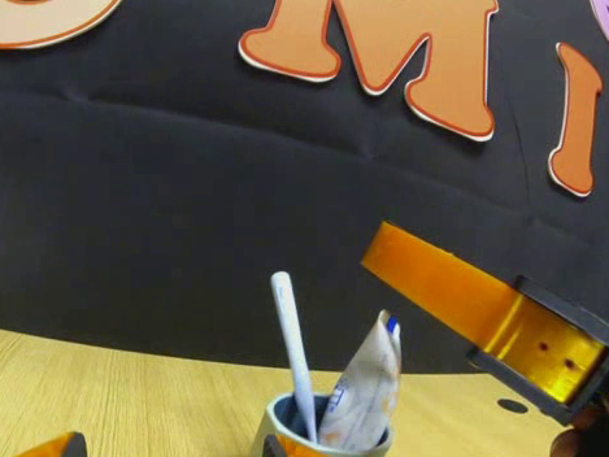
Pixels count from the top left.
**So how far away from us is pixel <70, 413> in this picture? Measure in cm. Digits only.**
29

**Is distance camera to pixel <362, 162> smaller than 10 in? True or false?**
false

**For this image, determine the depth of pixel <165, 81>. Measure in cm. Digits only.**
44

